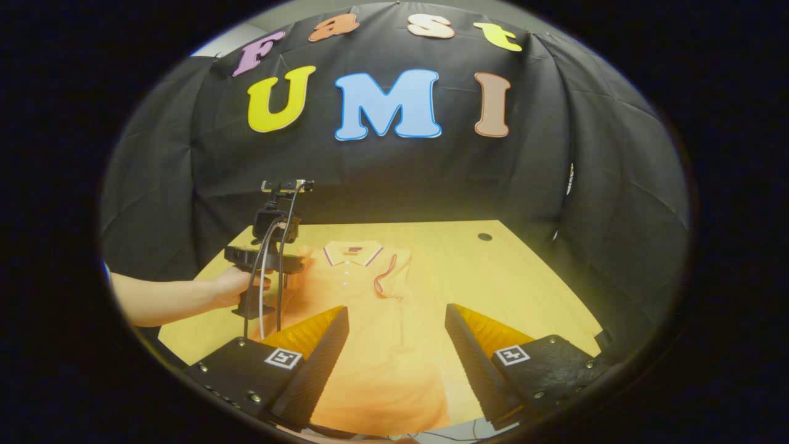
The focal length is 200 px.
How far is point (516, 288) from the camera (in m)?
0.42
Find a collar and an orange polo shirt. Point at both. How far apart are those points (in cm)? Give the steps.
Collar: pixel (354, 251), depth ≈ 56.8 cm
Orange polo shirt: pixel (396, 375), depth ≈ 23.5 cm
Offset across the image ≈ 22.7 cm
Depth offset = 56.8 − 23.5 = 33.3 cm
Distance = √(offset across the image² + depth offset²) = √(22.7² + 33.3²) = 40.3 cm
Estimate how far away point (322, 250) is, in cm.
56.6
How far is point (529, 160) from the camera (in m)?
0.61
